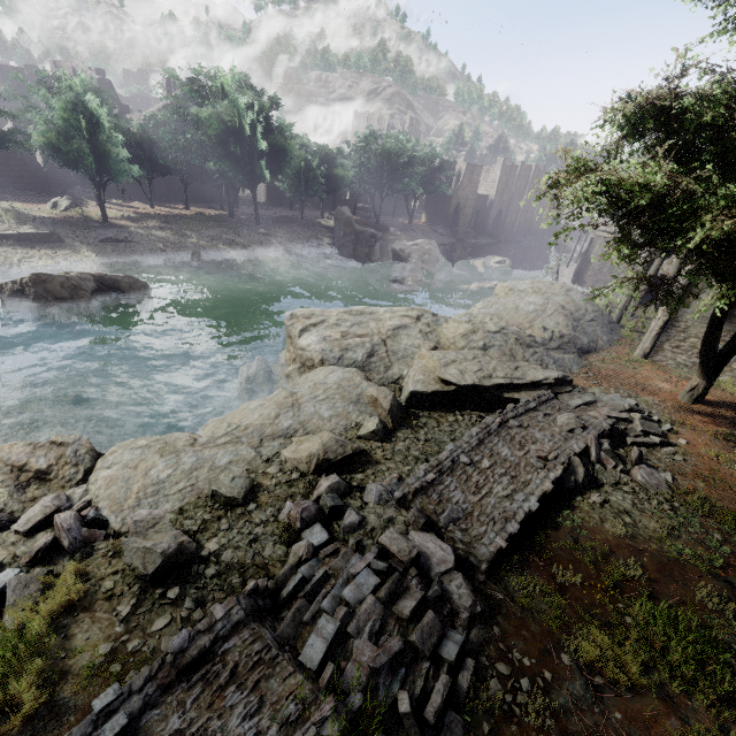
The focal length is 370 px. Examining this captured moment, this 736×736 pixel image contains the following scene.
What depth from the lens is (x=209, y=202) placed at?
47719 mm

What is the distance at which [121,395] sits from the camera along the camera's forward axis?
1334cm

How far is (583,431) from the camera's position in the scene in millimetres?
9547

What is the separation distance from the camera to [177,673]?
4070 millimetres

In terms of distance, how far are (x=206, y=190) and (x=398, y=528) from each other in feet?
177

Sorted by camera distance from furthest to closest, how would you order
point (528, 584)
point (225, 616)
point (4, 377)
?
point (4, 377) → point (528, 584) → point (225, 616)

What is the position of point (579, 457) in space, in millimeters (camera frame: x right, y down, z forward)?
(5080, 2146, 8859)

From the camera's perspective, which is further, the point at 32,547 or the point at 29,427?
the point at 29,427

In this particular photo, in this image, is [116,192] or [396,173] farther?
[396,173]

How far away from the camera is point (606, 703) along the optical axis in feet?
14.5

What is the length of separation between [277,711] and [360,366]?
33.9 ft

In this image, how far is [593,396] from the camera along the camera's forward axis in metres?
12.2

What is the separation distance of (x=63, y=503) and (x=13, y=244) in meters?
23.4

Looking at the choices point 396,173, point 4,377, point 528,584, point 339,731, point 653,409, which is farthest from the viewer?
point 396,173

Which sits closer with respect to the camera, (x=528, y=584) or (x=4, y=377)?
(x=528, y=584)

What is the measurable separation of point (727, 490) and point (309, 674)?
1007cm

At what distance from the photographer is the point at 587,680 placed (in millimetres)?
4637

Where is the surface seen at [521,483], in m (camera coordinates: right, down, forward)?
(3.19, 2.40, 7.64)

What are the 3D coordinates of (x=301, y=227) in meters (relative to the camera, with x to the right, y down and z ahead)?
(-7.72, -16.45, 42.97)

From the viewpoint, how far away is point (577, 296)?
22453mm

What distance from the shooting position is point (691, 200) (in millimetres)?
8195

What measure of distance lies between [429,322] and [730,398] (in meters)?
11.8

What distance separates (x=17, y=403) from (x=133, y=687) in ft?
40.7
